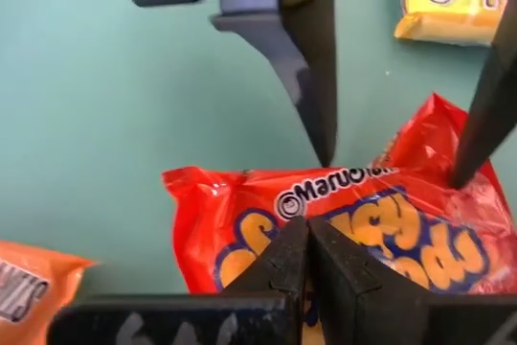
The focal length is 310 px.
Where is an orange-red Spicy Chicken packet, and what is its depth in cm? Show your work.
Pixel: (438, 231)
Endpoints: (177, 199), (502, 193)
Size in pixels = sqrt((502 - 177)**2 + (199 - 193)**2) = 325 px
True size ~ 12.5 cm
Depth = focal length * true size / size in pixels = 310 * 12.5 / 325 = 11.9 cm
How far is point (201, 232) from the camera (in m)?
0.103
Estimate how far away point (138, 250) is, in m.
0.132
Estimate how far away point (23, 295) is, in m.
0.099
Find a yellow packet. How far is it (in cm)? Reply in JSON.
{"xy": [460, 22], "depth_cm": 18.7}
